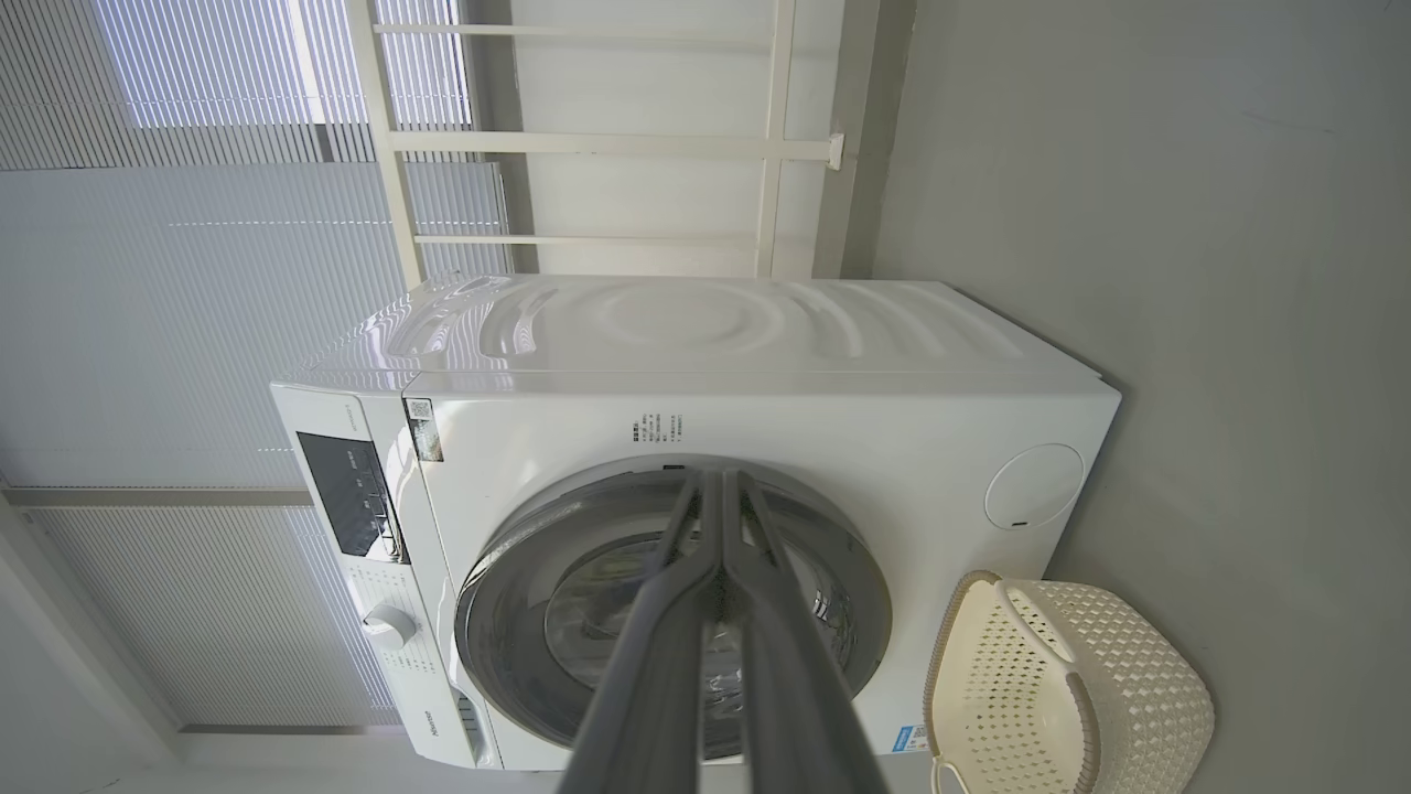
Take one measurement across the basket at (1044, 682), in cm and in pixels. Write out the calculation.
Real size ≈ 27.0 cm
Edges: (928, 682), (1202, 682)
Size in the image = 1202 - 928 = 274 px
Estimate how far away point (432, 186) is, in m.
1.069
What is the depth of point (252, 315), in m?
1.202
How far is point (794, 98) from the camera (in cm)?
105.2
